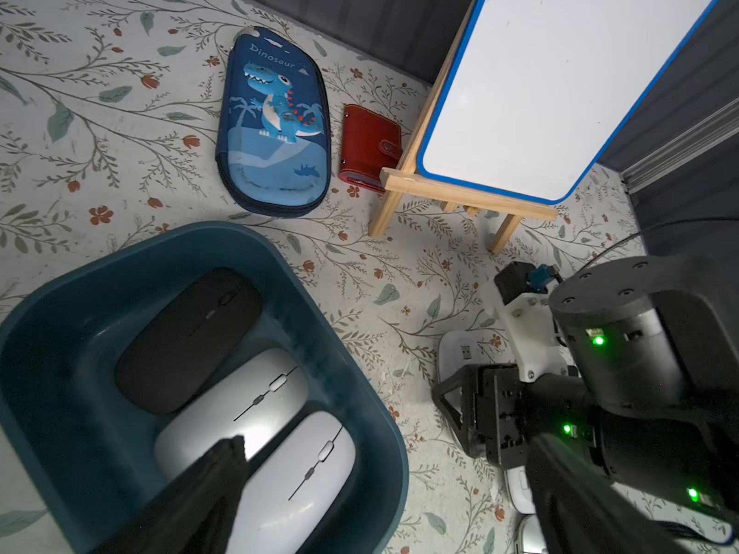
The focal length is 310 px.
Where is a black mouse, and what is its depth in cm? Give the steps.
Pixel: (193, 333)
Endpoints: (157, 314), (218, 365)
Size in the image = sqrt((218 - 157)**2 + (365 - 314)**2) = 80 px
True size ~ 5.6 cm
Distance = focal length * true size / size in the image = 310 * 5.6 / 80 = 21.7 cm
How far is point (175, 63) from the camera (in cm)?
33.5
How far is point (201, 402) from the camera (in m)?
0.217
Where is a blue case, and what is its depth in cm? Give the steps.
Pixel: (273, 141)
Endpoints: (221, 116), (329, 130)
Size in the image = sqrt((329 - 221)**2 + (130 - 116)**2) = 109 px
True size ~ 10.7 cm
Distance = focal length * true size / size in the image = 310 * 10.7 / 109 = 30.4 cm
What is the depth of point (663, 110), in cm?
58.6
